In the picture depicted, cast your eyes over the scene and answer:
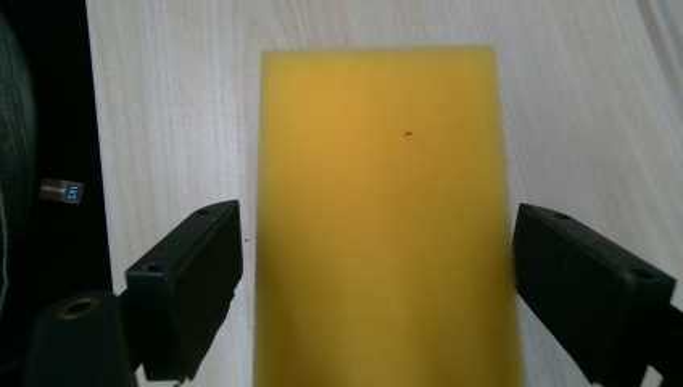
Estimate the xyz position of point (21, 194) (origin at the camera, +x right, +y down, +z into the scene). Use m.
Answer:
(-0.199, 0.001, 0.217)

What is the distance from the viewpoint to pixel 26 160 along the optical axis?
8.71 inches

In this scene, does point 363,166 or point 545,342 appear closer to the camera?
point 363,166

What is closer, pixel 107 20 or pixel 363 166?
pixel 363 166

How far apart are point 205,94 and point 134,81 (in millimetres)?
30

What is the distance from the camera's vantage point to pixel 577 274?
0.228ft

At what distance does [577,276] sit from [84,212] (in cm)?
27.4

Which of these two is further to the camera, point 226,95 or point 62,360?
point 226,95

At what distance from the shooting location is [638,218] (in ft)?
0.415

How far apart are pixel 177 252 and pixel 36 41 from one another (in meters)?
0.278

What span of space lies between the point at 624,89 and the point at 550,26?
3.7 cm

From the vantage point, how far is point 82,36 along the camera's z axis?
24.9cm

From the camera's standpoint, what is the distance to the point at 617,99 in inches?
5.27

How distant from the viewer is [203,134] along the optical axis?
0.137 meters

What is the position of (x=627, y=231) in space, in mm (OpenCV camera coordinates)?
(104, 14, 126)

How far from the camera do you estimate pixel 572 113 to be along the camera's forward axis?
0.438 feet

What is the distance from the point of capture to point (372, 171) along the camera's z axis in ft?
0.266

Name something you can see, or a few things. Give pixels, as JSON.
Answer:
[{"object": "sponge", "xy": [379, 218]}]
